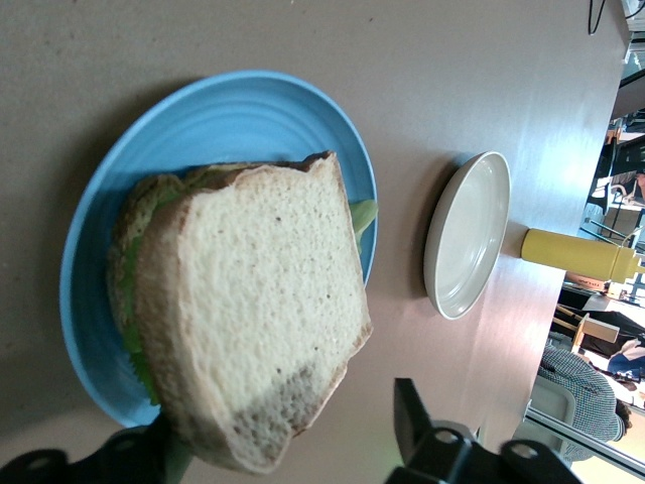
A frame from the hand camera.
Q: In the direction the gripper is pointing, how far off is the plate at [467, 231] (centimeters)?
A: 32cm
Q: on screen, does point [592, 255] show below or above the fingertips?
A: Above
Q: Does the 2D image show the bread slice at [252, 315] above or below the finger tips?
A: Above
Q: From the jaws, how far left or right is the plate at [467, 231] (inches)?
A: Right 7in
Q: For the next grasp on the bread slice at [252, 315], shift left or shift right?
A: Left
